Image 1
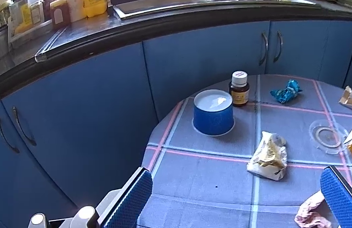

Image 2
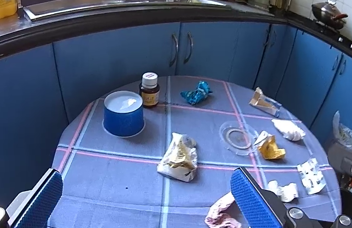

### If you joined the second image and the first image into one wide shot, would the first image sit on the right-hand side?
no

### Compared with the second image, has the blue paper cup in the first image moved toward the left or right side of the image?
right

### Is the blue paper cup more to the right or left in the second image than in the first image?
left

